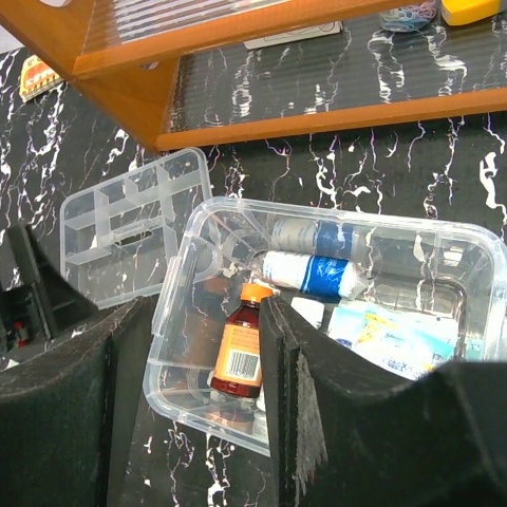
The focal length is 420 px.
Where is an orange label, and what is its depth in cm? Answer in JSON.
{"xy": [239, 364], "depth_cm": 35.6}
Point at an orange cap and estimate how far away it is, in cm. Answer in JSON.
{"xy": [248, 295], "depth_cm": 37.7}
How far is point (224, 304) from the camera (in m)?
0.401
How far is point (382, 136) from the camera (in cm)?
40.6
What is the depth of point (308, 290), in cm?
37.1
